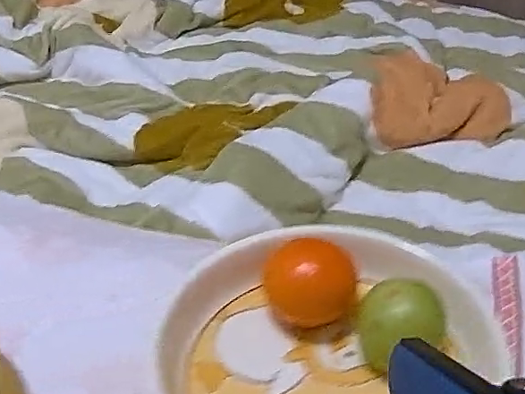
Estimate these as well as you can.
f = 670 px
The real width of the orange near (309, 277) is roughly 5.5 centimetres.
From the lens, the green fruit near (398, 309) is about 34.6 centimetres away.
